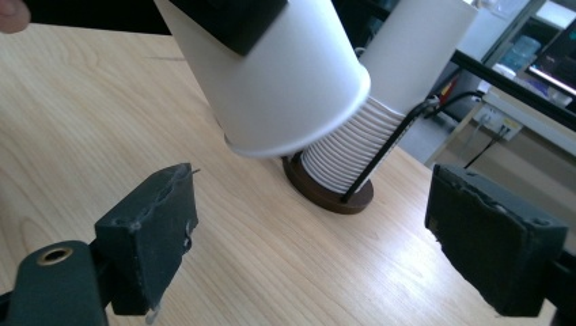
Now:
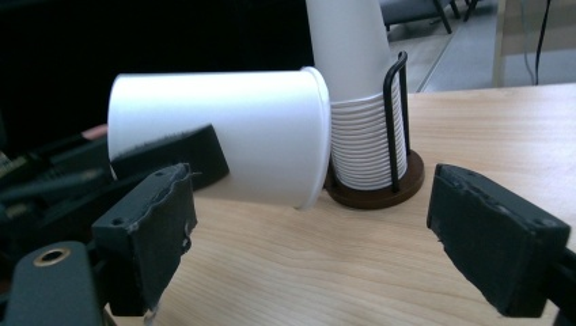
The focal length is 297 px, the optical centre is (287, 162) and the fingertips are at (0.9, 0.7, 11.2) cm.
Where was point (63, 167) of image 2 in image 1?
out of view
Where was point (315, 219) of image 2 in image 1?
[260, 178]
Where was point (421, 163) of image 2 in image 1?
[372, 194]
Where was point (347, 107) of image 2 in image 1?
[371, 106]
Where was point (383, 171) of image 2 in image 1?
[346, 179]
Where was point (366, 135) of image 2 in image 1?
[362, 139]
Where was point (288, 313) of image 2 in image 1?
[201, 250]
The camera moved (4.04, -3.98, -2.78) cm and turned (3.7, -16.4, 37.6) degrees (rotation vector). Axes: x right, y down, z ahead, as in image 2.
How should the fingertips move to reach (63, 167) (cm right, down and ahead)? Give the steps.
Same point in image 1: out of view, so can't triangulate
Depth ≈ 14.8 cm
Right of the camera = (x − centre x) × depth / focal length = (63 − 287) × 14.8 / 297 = -11.2 cm
Down from the camera = (y − centre y) × depth / focal length = (167 − 162) × 14.8 / 297 = 0.2 cm
From the fingertips = (right, down, depth) − fingertips = (-11.2, 0.2, 14.8) − (0.9, 0.7, 11.2) = (-12.1, -0.5, 3.6) cm
Between the fingers? no
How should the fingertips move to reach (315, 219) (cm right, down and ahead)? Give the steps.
Same point in image 1: (260, 178)
Lens distortion: small
Without the rotation = (260, 178) rotated by (-3.7, 16.4, -37.6) degrees = (362, 183)
Disparity in x = 362 − 315 = 47 px
Pixels from centre = 362 − 287 = 75 px
Depth = (focal length × move right − pixels from centre × move ahead) / disparity = (297 × 4.04 − 75 × (-2.78)) / 47 = (1199.88 − (-208.5)) / 47 = 1408.38 / 47 = 30.0 cm
Right of the camera = (x − centre x) × depth / focal length = (315 − 287) × 30.0 / 297 = 2.8 cm
Down from the camera = (y − centre y) × depth / focal length = (219 − 162) × 30.0 / 297 = 5.8 cm
From the fingertips = (right, down, depth) − fingertips = (2.8, 5.8, 30.0) − (0.9, 0.7, 11.2) = (1.9, 5.1, 18.8) cm
Between the fingers? no
